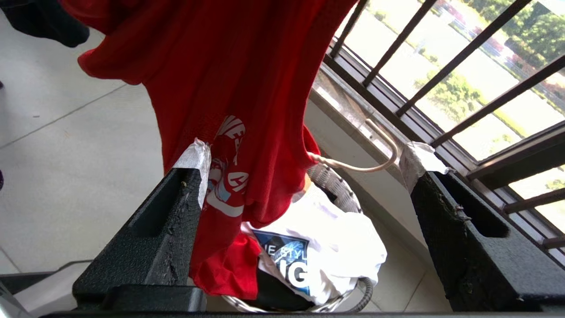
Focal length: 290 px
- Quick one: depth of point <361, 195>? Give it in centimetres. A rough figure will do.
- I'd estimate 100 cm.
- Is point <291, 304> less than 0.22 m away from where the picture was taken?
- no
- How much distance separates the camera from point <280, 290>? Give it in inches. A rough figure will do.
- Point <280, 290> sits about 20 in away.
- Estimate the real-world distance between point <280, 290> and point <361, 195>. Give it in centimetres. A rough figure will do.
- Around 58 cm, point to point.
